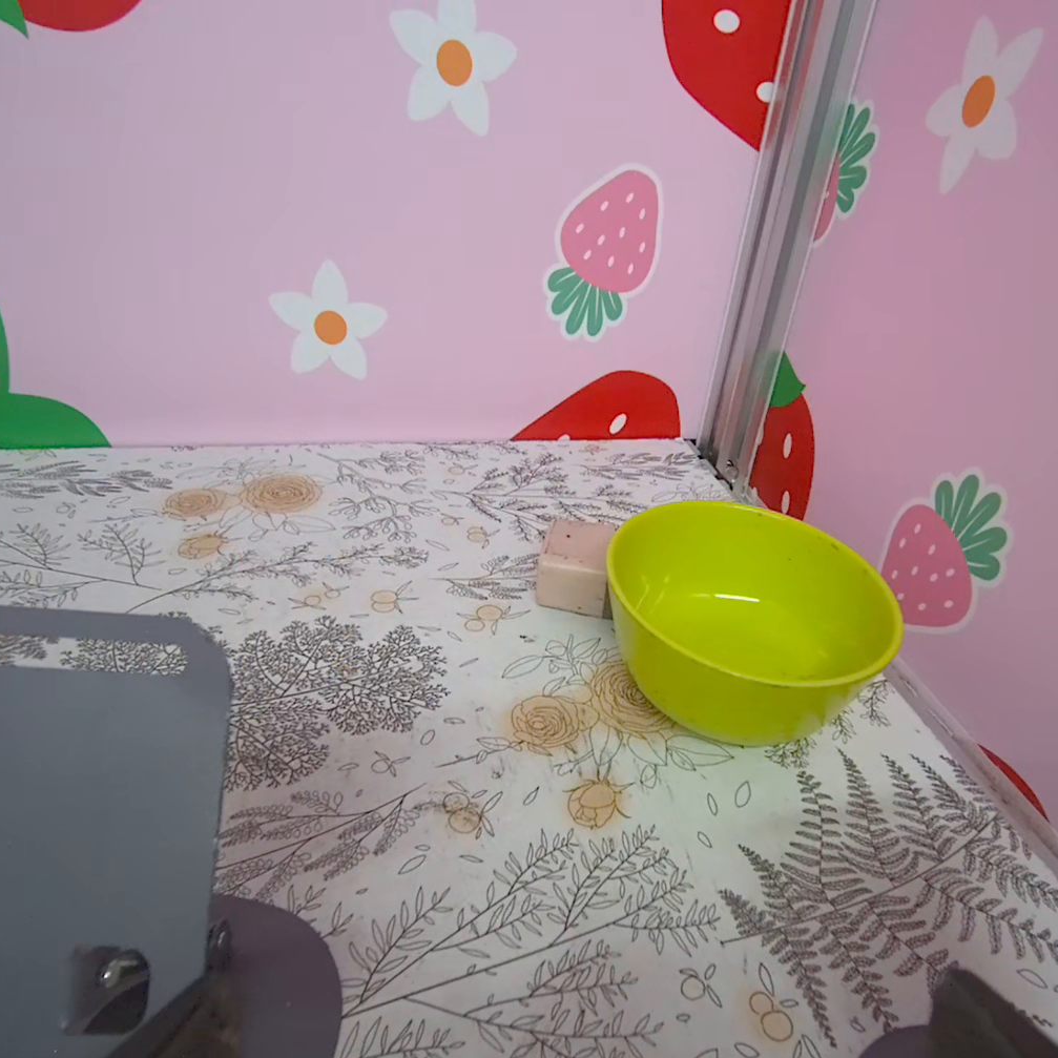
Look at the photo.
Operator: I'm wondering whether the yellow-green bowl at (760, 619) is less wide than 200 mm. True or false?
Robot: true
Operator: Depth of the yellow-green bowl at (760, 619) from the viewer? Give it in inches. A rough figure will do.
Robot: The depth is 12 in.
